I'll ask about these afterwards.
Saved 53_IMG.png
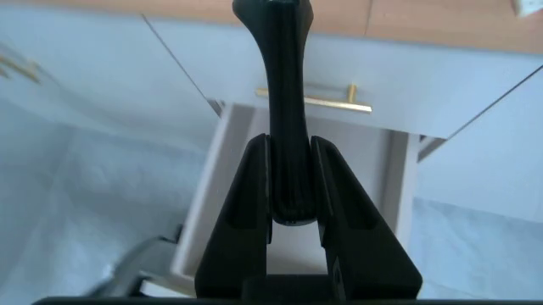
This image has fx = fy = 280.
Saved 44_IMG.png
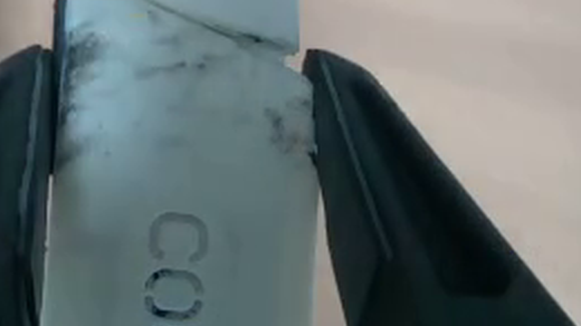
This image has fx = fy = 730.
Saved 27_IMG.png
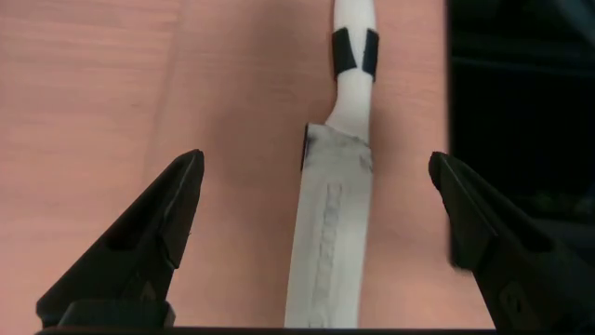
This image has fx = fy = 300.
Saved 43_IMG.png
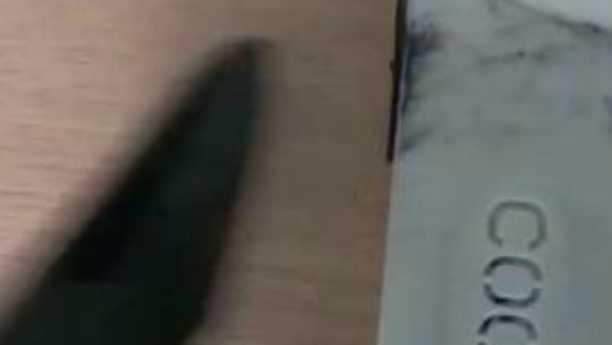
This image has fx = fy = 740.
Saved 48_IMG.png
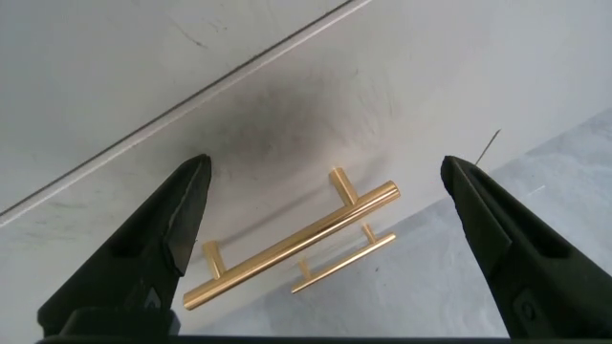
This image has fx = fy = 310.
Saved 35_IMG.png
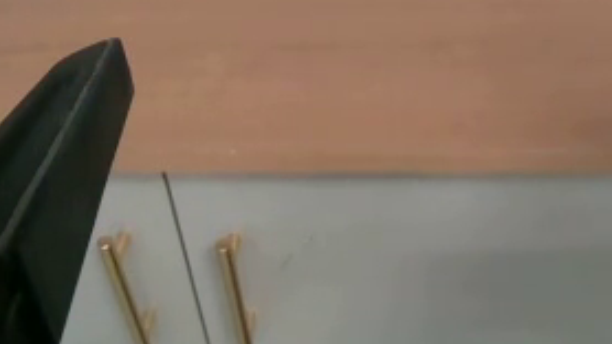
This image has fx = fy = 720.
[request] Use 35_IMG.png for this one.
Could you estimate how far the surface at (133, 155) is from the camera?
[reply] 17.5 inches
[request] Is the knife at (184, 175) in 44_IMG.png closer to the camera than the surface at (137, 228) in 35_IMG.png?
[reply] Yes
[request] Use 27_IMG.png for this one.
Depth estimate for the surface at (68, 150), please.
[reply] 8.5 inches
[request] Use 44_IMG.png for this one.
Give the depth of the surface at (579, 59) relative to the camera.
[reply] 19.9 inches
